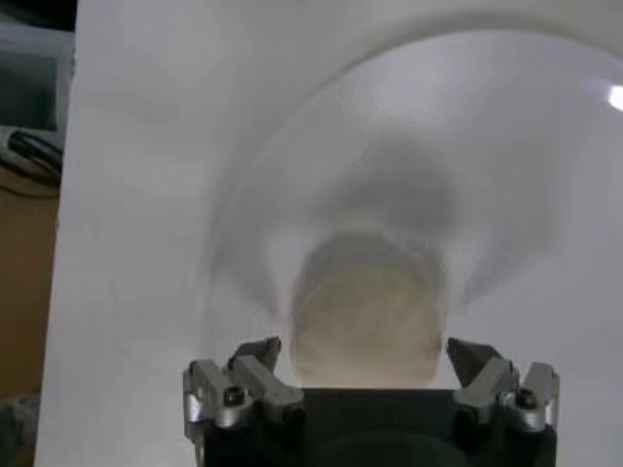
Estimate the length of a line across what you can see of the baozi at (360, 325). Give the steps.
Physical size ≈ 8.7 cm
Endpoints: (292, 325), (439, 325)
Size in the image = 439 - 292 = 147 px
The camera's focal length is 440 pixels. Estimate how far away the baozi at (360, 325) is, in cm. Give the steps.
Depth = focal length · physical size / size in the image = 440 · 8.7 / 147 = 26.0 cm
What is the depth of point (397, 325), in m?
0.261
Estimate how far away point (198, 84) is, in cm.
24.8
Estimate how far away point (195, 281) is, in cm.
25.2
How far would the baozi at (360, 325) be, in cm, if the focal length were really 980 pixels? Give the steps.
Depth = focal length · physical size / size in the image = 980 · 8.7 / 147 = 58.0 cm
